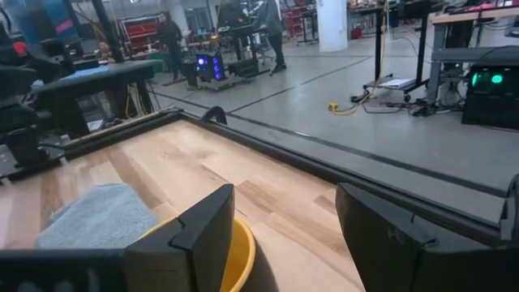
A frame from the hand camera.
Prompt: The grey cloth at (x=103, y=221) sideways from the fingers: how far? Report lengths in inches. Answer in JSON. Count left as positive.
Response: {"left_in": 8.6}

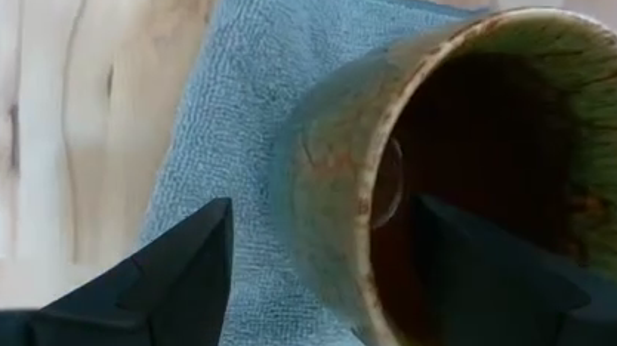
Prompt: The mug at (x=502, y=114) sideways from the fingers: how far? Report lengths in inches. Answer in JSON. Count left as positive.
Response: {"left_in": -2.7}

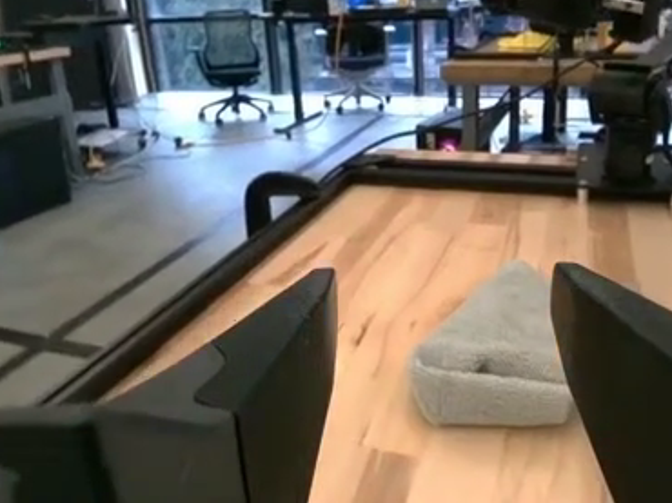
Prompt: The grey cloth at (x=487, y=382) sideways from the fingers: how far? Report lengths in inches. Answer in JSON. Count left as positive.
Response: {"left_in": -1.9}

